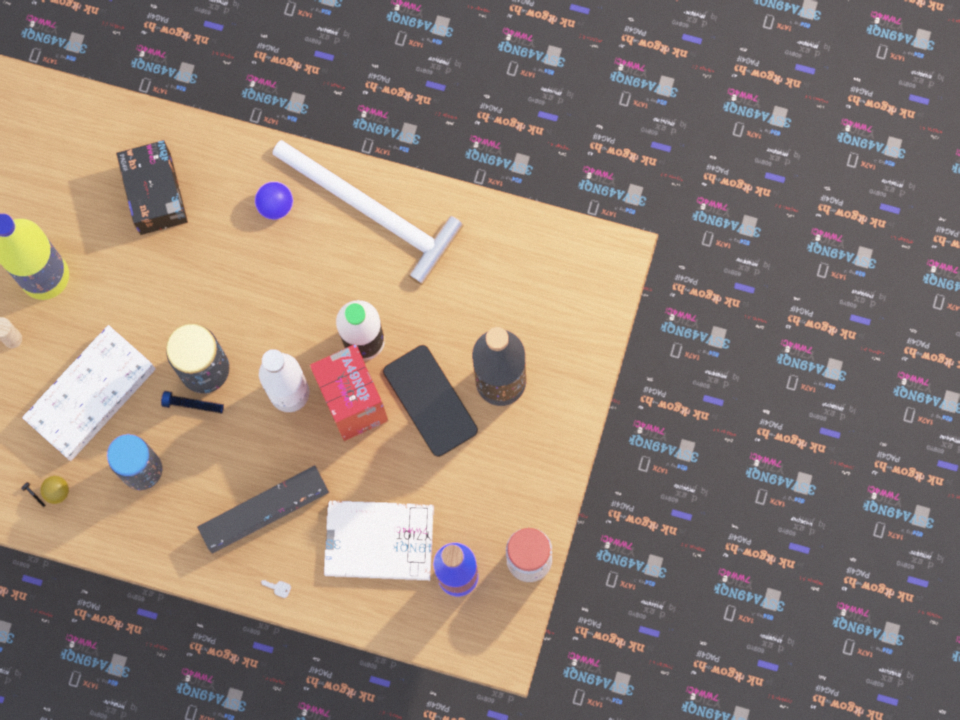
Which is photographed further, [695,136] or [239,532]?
[695,136]

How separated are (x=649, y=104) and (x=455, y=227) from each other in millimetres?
815

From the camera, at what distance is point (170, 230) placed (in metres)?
3.859

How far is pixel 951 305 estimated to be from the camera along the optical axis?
14.528ft

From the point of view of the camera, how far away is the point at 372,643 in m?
3.721

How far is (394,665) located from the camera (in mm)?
4324

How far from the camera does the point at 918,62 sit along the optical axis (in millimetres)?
4521

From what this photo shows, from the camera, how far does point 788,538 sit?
435.1 centimetres

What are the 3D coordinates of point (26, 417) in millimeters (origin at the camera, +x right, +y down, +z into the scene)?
(-671, 85, 3766)

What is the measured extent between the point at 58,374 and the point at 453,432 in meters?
0.601

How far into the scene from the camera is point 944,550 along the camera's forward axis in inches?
170.86

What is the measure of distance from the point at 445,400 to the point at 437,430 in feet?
0.154

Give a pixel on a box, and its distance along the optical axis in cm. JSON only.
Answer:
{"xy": [151, 187], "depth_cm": 380.0}

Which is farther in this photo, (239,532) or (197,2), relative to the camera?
(197,2)

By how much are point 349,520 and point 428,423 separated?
18.7 cm

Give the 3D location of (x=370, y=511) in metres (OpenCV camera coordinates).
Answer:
(-0.161, 0.223, 3.741)

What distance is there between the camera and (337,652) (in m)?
4.331
